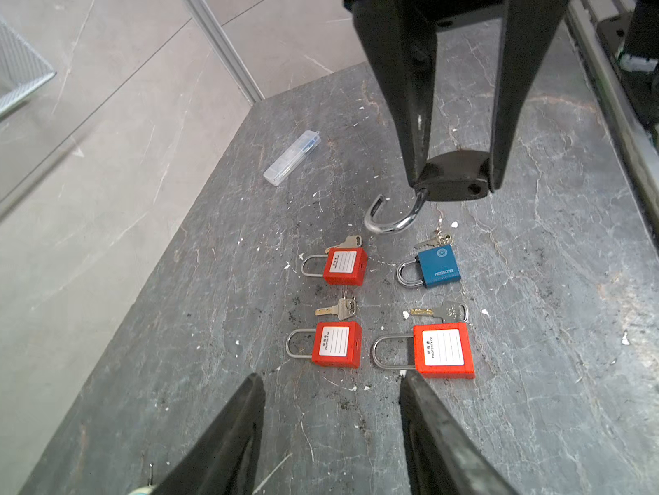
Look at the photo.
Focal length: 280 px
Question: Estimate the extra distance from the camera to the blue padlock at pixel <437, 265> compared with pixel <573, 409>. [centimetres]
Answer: Looks like 8.4 cm.

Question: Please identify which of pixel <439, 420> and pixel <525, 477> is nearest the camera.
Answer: Pixel <439, 420> is closer to the camera.

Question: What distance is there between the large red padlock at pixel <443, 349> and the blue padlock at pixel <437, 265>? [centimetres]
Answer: They're about 8.0 cm apart.

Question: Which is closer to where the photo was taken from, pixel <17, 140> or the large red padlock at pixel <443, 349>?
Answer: The large red padlock at pixel <443, 349> is closest.

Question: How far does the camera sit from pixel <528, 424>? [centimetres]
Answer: Close to 20.6 cm.

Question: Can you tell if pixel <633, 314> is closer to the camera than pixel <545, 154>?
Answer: yes

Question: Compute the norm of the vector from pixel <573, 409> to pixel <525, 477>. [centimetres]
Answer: My estimate is 5.5 cm.

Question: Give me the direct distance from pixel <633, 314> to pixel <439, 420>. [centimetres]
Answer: approx 24.4 cm

